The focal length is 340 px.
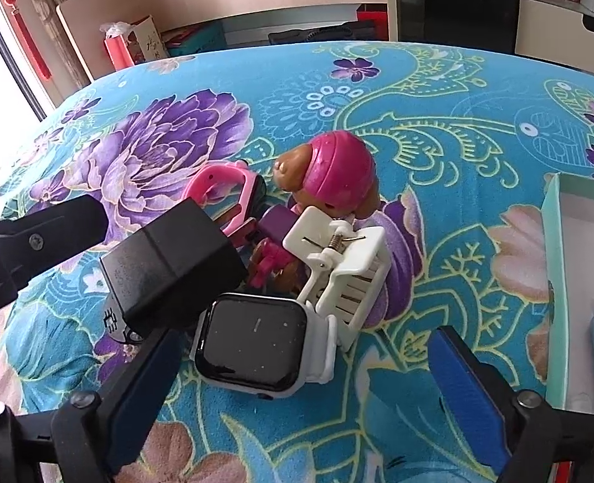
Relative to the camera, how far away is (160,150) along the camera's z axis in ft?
0.858

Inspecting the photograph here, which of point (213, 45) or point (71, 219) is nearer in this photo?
point (71, 219)

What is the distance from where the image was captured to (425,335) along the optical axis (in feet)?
0.451

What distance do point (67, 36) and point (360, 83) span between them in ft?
4.732

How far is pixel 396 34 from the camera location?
2.525 ft

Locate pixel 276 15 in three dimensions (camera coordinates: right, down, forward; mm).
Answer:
(-99, -1061, 1345)

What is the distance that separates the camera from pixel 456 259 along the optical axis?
0.513 feet

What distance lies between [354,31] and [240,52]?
3.006 ft

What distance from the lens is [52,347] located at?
160 millimetres

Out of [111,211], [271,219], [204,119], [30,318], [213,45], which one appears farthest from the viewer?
[213,45]

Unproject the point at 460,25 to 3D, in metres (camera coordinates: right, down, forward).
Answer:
(0.547, -0.724, 0.877)

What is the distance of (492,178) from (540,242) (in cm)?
5.1

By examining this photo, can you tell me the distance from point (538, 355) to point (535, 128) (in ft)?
0.560

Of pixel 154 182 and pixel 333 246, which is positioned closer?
pixel 333 246

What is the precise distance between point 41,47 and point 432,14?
1514mm

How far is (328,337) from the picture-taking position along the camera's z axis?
0.110 meters

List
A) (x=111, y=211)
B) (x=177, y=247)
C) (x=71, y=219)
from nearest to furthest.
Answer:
(x=71, y=219) → (x=177, y=247) → (x=111, y=211)

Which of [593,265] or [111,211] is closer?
[593,265]

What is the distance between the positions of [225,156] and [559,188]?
8.56 inches

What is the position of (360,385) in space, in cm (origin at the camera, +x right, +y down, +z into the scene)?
(2.6, 6.0, 13.0)

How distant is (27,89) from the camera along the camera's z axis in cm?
104.9

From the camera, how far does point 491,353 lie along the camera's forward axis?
0.124m

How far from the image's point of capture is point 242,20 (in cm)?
140.7
